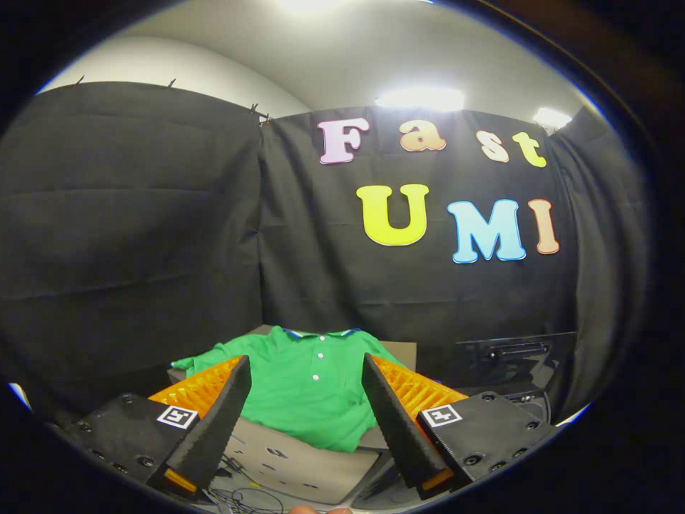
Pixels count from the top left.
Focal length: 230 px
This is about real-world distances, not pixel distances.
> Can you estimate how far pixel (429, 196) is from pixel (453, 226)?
18.3 cm
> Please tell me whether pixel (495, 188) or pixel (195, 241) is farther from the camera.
Pixel (495, 188)
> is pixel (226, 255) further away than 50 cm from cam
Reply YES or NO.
YES
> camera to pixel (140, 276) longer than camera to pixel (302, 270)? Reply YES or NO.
NO
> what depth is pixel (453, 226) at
92.2 cm
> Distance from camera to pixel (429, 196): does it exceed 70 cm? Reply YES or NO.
YES
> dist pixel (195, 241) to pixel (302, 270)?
47.7 cm
